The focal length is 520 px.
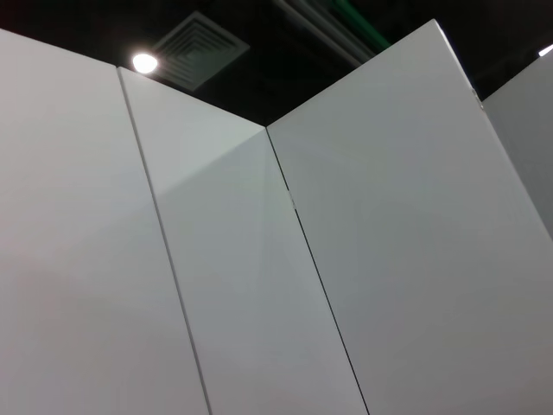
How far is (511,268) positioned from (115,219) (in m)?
0.559

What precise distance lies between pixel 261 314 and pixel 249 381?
104 mm

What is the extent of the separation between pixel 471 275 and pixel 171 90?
21.10 inches

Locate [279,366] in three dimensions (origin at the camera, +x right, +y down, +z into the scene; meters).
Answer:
(0.012, 0.219, 0.738)

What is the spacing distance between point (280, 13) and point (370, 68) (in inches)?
57.06

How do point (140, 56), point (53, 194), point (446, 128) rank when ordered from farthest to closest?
point (140, 56) > point (446, 128) > point (53, 194)

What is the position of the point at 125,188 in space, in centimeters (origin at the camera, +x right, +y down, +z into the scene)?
(-17.8, -2.6, 64.7)

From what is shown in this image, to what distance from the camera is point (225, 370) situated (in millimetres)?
657

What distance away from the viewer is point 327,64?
2518 mm

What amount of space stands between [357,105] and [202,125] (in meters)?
0.273

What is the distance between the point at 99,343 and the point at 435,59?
2.202ft

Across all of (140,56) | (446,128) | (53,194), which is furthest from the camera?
(140,56)

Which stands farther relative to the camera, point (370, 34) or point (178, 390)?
point (370, 34)

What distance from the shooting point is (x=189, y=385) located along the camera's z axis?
0.599m

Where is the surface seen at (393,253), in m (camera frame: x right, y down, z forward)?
(0.199, 0.071, 0.856)

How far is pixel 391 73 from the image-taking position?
894 millimetres

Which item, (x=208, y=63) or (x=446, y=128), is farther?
(x=208, y=63)

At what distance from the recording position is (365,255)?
34.63 inches

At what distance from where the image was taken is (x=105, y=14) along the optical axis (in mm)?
2120

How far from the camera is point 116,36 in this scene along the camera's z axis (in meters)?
2.200

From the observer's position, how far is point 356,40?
2482 millimetres

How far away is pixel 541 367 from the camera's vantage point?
0.743 metres

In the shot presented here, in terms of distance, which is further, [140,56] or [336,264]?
[140,56]
